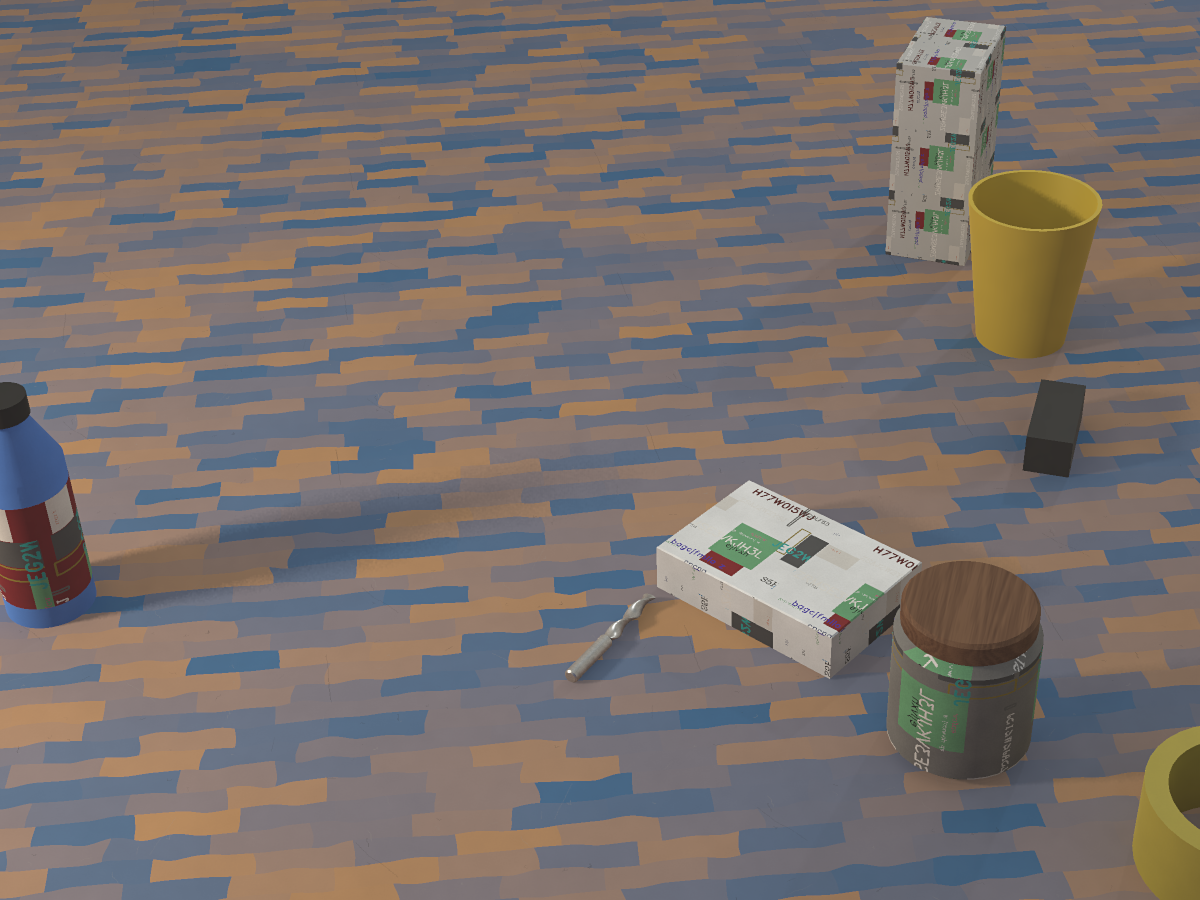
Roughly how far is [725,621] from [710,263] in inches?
17.16

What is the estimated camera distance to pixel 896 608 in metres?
1.125

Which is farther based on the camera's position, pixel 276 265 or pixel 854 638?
pixel 276 265

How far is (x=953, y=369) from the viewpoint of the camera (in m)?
1.356

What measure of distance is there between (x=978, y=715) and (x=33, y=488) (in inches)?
21.57

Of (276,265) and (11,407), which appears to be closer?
(11,407)

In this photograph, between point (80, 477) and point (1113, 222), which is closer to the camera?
point (80, 477)

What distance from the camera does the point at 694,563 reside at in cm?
113.4

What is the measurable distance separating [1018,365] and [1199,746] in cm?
43.8

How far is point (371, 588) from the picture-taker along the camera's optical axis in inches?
46.29

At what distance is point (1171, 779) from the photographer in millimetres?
970

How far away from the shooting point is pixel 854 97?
173.4cm

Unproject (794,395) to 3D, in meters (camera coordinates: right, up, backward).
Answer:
(0.136, 0.038, -1.336)

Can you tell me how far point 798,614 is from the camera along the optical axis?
1092mm

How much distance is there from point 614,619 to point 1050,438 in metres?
0.317

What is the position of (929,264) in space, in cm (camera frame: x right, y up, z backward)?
(25.6, 14.4, -148.0)

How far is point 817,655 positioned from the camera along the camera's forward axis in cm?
109.0
